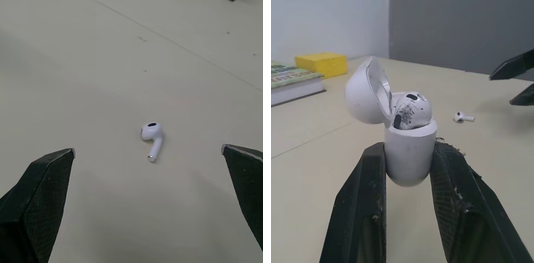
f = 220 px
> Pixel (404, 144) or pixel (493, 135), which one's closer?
Pixel (404, 144), it seems.
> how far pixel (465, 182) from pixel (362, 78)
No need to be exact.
~5 cm
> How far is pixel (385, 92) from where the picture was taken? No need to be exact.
Maybe 8 cm.
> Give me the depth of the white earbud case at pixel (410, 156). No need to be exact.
The white earbud case at pixel (410, 156) sits about 8 cm away.
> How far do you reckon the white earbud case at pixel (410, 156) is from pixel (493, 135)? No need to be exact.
They're about 26 cm apart.
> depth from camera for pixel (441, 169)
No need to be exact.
The depth is 7 cm.
